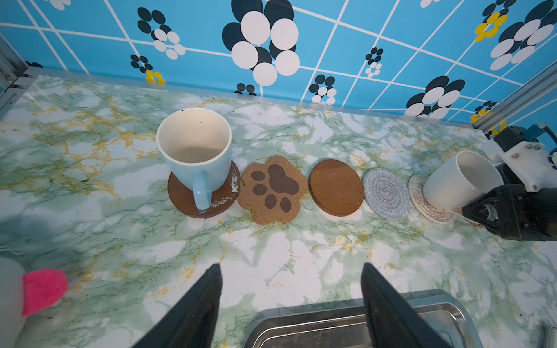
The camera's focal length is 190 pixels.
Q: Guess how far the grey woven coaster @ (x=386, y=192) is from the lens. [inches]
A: 15.8 in
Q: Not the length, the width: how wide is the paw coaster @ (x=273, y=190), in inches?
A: 4.8 in
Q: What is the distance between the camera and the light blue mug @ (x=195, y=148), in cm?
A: 29.6 cm
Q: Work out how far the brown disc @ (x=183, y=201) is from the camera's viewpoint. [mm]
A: 306 mm
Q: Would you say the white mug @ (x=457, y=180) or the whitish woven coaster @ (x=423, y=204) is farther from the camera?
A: the whitish woven coaster
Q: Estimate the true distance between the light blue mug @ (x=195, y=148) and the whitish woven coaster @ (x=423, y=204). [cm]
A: 44.8 cm
